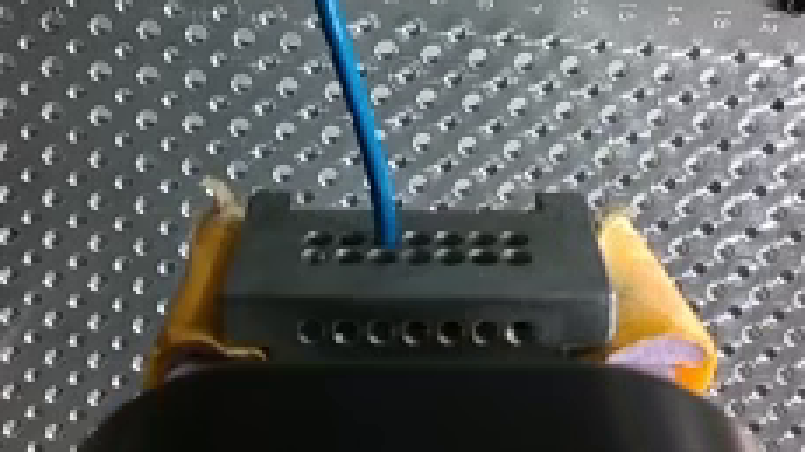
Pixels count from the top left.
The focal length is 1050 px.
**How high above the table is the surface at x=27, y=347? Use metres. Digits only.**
0.000

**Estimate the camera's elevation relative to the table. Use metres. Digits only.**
0.431

